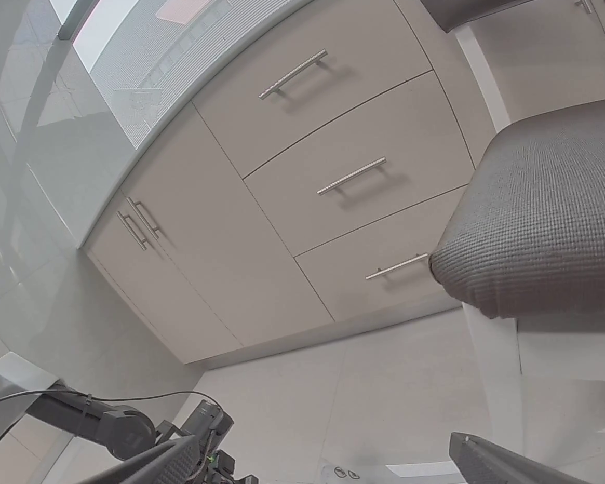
Query: Hey, which is nearer the camera, the surface at <125, 106> or the surface at <249, 377>? Answer in a sentence.
Result: Comparing how far the surface at <125, 106> and the surface at <249, 377> are from the camera, the nearer is the surface at <249, 377>.
Query: Quick one: depth of the surface at <354, 400>? Report lengths in inches. Answer in a sentence.
Result: Along the camera's viewing axis, the surface at <354, 400> is 22.3 inches out.
Query: For this image, determine the depth of the surface at <362, 61>. Report lengths in inches. Answer in a sentence.
Result: The surface at <362, 61> lies at roughly 17.9 inches from the camera.
Query: Quick one: the surface at <94, 331> or the surface at <393, 406>, which is farther out from the camera? Answer in a sentence.
Result: Comparing the surface at <393, 406> with the surface at <94, 331>, the object at greater depth is the surface at <94, 331>.
Query: What is the true 3D distance from the surface at <393, 406> to the surface at <362, 61>? Report lengths in inches. Answer in a sentence.
Result: As the crow flies, the surface at <393, 406> to the surface at <362, 61> is 27.3 inches.
Query: From the camera, how far is the surface at <337, 388>? Report lengths in inches. Answer in a sentence.
Result: The surface at <337, 388> sits 25.0 inches from the camera.
Query: Measure the surface at <249, 377> to the surface at <94, 331>, straight line. Report lengths in inches. Answer in a sentence.
Result: The actual distance between the surface at <249, 377> and the surface at <94, 331> is close to 24.7 inches.
